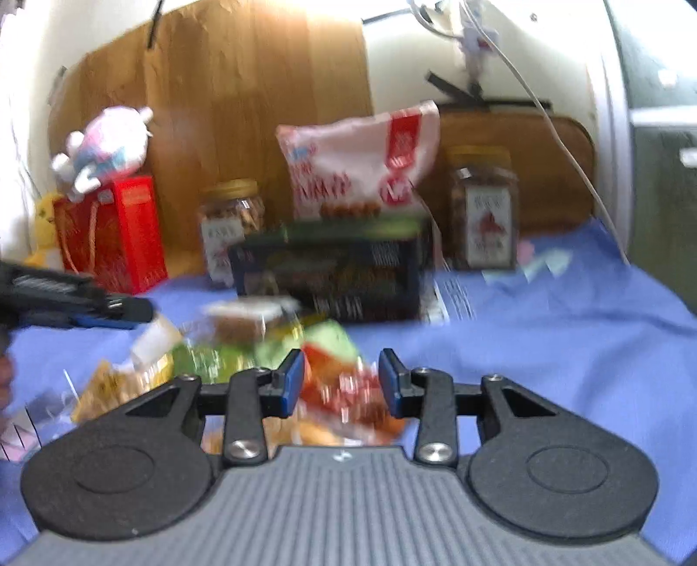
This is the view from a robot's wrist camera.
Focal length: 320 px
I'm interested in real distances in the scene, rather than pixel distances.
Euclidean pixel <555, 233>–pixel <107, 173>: 743 mm
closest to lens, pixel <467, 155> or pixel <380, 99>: pixel <467, 155>
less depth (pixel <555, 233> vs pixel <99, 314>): pixel <99, 314>
